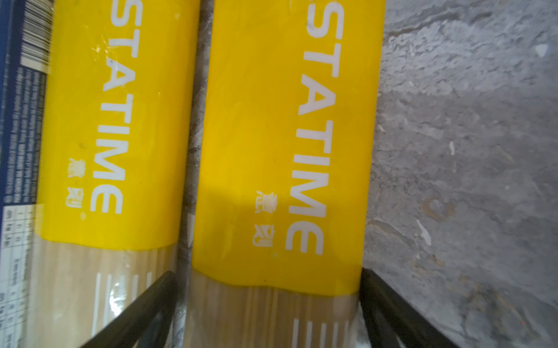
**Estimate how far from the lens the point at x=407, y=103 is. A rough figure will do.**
10 cm

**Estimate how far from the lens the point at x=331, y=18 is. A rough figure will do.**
8 cm

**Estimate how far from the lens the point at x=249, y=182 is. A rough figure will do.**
8 cm

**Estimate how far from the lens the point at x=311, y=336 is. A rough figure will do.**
8 cm

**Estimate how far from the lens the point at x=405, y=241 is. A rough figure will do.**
10 cm

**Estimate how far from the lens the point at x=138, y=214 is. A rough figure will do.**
9 cm

